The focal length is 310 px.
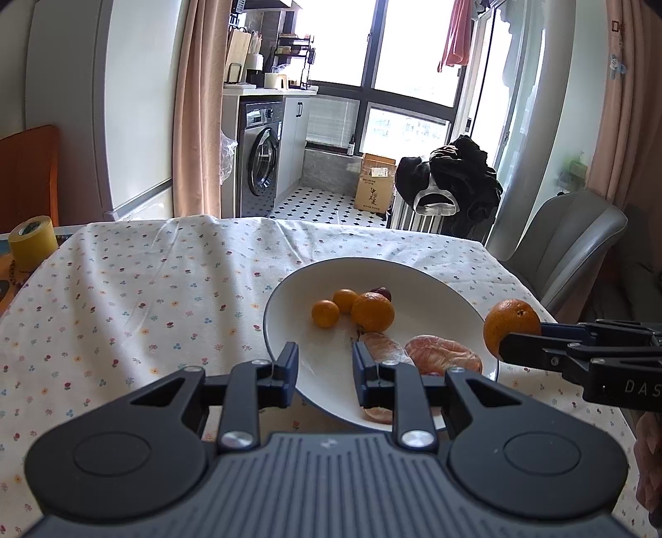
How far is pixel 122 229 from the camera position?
0.385 metres

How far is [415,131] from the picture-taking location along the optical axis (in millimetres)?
2462

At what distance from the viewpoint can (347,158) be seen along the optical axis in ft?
8.506

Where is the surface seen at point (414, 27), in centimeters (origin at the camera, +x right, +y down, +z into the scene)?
(72.2, -207.0, 185.9)

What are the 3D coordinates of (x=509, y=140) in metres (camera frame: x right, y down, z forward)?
(0.895, -0.668, 1.218)

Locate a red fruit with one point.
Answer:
(383, 293)

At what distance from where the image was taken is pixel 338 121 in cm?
254.6

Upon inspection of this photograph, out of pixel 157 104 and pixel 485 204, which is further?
pixel 485 204

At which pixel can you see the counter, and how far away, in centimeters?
[145, 286], 29.6 centimeters

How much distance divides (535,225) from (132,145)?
1488 mm

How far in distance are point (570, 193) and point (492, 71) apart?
1.218m

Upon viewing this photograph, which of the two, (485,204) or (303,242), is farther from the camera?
(485,204)

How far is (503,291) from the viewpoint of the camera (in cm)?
39.2

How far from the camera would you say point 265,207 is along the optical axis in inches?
79.11

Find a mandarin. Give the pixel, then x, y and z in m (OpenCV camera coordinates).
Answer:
[372,311], at (0.040, 0.031, 0.268)

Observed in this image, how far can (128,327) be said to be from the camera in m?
0.240

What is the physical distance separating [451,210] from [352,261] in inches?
36.46

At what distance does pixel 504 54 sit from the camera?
1383 millimetres

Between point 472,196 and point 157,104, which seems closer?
point 157,104

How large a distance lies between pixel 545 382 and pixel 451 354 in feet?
0.446
